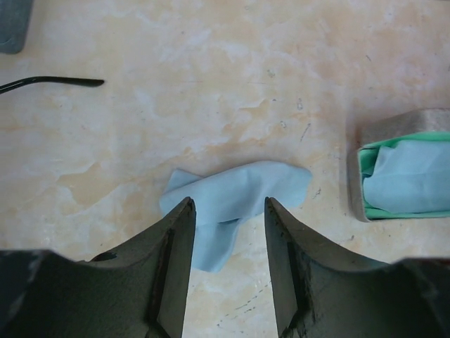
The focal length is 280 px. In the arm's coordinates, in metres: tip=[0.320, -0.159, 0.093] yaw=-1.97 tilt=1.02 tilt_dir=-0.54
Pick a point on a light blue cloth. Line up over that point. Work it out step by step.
Light blue cloth: pixel (230, 196)
Going straight down, the gripper lands at: (212, 204)
Gap right in the image ≈ 0.013 m
Gap up in the image ≈ 0.007 m
Image right, in the arm's axes = (cos(yaw), sin(yaw)) = (cos(-1.97), sin(-1.97)) = (-0.389, -0.921)
Image up, in the arm's axes = (-sin(yaw), cos(yaw)) = (0.921, -0.389)
Move = gap right · image right + gap up · image up = 0.013 · (-0.389, -0.921) + 0.007 · (0.921, -0.389) = (0.001, -0.015) m
Goal = tip + move = (0.320, -0.159) + (0.001, -0.015) = (0.321, -0.174) m
Distance to move = √(0.001² + (-0.015)²) = 0.015 m
Lined up before moving (within 0.02 m)? 0.015 < 0.02, so yes
